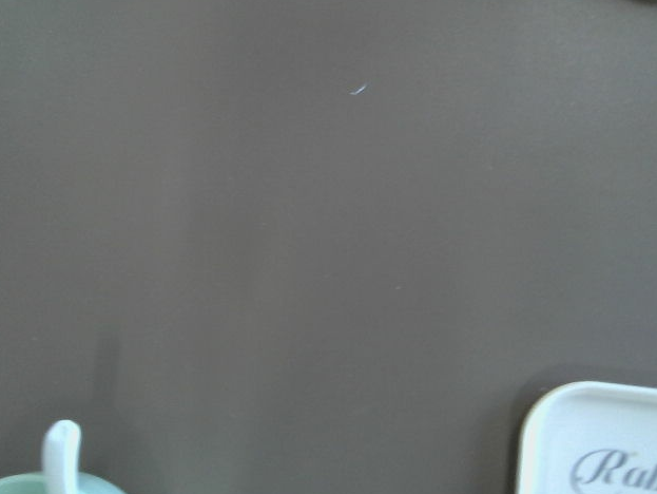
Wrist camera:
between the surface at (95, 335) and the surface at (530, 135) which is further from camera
the surface at (95, 335)
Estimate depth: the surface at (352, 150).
0.303 m
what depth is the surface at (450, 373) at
0.279 m
